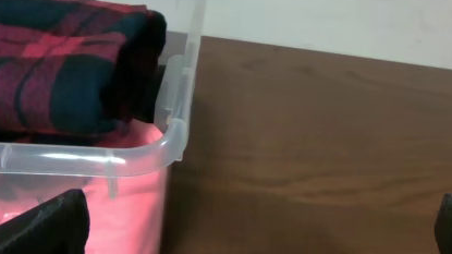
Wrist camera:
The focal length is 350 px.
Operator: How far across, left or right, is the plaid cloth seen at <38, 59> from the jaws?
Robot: Left: 11.1 centimeters
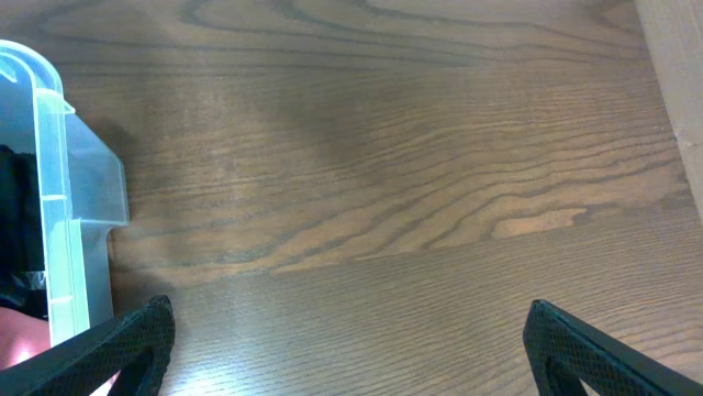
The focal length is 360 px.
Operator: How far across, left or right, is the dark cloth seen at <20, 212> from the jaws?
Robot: Left: 26.2 centimeters
